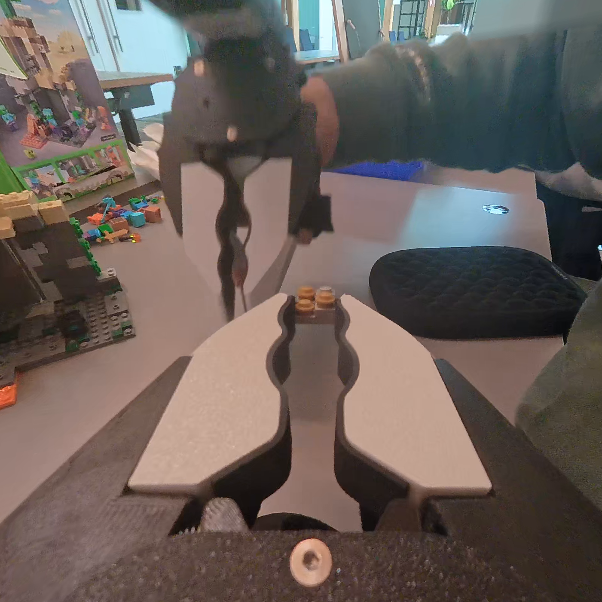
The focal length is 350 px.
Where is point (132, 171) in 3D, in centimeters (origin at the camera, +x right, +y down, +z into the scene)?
(-29.8, -22.6, 65.6)

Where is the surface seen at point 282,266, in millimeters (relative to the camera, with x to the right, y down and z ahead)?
(-9, -18, 196)

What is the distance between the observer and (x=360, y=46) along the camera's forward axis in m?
1.02

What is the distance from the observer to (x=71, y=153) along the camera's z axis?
0.56 m

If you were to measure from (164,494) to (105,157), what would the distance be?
677mm

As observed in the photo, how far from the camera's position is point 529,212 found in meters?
0.47

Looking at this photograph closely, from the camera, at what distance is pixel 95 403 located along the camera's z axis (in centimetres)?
23.7

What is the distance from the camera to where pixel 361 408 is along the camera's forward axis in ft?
0.25

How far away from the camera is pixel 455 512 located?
56 mm

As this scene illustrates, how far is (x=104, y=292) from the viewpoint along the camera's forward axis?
0.34 metres

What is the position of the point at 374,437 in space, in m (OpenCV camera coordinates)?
(0.016, 0.029, 0.069)

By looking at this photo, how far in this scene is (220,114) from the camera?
0.20 metres

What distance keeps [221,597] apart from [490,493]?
0.156 ft

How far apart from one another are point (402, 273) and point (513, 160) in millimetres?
142

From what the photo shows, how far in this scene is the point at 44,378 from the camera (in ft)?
0.85

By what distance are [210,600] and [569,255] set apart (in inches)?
42.07
